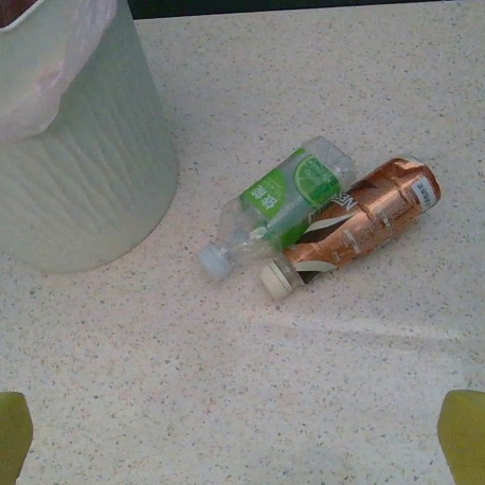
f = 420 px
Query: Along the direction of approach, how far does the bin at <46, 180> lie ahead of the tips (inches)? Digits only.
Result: 8.6
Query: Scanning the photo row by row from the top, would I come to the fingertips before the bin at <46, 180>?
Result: no
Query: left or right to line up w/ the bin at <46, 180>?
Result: left
